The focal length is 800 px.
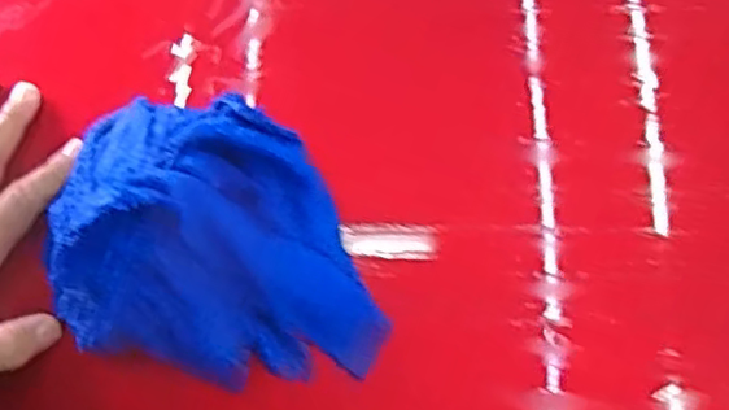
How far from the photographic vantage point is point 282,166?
419 mm

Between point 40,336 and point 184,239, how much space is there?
102 mm

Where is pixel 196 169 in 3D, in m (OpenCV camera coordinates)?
(-0.087, -0.018, 0.409)

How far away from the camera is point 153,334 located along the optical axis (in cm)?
40.8

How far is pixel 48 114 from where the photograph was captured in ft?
1.519

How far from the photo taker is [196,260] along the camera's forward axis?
1.324 ft

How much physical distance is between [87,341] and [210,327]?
0.211 ft

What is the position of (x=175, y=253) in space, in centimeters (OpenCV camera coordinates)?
(-9.6, 2.5, 40.1)

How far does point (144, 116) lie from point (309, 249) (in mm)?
123

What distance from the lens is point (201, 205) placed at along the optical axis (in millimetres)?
402

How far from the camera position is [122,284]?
39.8 cm

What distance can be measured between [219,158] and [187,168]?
0.018 meters

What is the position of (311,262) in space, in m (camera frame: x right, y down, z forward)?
(-0.028, 0.030, 0.417)

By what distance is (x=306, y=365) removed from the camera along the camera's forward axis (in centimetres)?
42.1

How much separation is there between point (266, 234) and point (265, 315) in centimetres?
4.3

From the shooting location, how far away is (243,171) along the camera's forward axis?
417 millimetres

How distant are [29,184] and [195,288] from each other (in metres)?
0.117

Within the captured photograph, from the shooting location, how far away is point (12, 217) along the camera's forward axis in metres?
0.427
